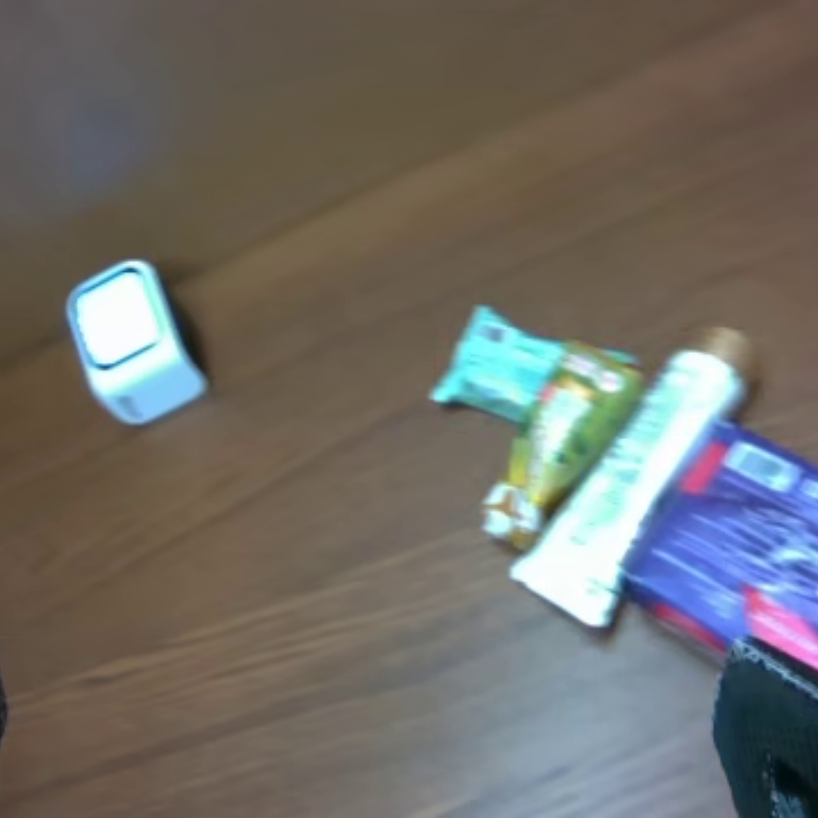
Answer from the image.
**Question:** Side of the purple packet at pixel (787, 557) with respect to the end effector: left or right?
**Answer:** Right.

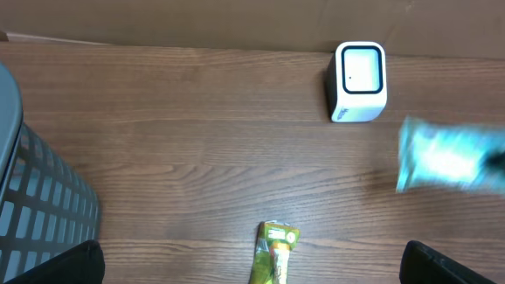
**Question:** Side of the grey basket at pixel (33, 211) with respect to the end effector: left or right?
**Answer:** Left.

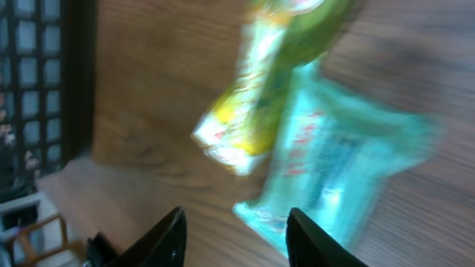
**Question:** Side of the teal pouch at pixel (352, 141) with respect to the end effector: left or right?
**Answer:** Right.

